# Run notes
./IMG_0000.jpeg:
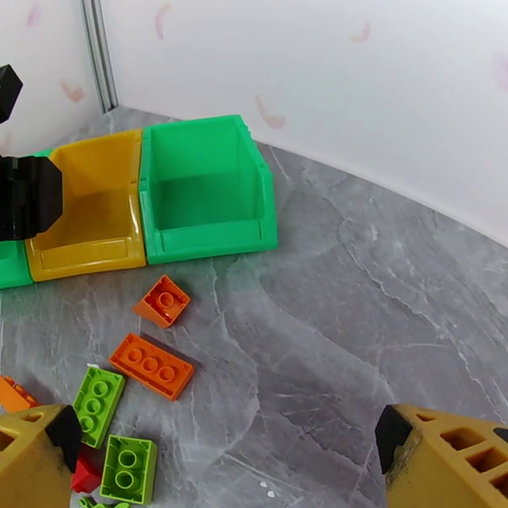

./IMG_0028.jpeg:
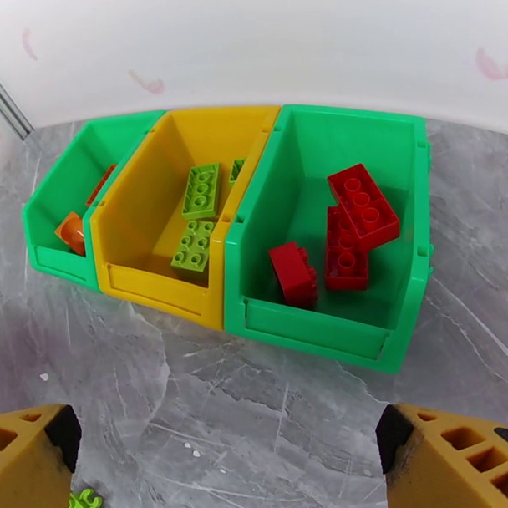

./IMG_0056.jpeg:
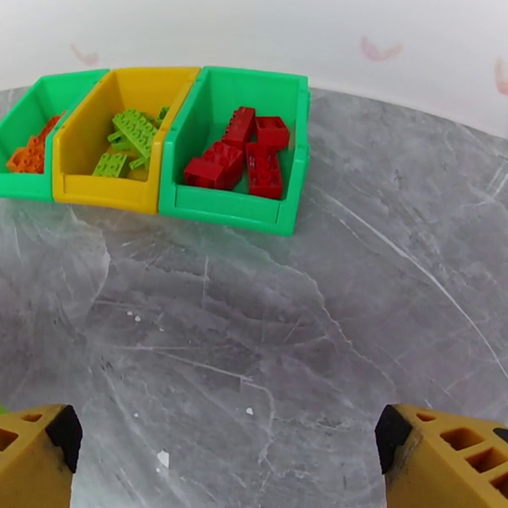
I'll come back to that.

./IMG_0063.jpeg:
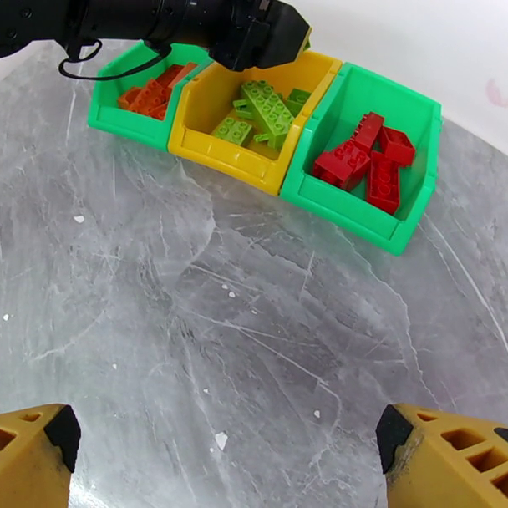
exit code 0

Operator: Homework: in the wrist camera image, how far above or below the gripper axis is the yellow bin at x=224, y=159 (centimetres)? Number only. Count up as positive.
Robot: 1.9
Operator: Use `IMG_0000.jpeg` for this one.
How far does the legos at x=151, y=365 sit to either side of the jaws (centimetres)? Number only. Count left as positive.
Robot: 6.1
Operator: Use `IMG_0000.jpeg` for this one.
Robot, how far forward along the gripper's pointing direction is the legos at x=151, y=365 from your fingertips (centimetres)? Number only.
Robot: 13.9
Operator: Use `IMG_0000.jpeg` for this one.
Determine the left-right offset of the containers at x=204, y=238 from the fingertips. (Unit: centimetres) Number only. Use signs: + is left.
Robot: 2.1
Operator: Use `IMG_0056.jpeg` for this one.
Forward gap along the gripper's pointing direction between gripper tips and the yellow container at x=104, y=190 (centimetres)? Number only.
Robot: 25.1
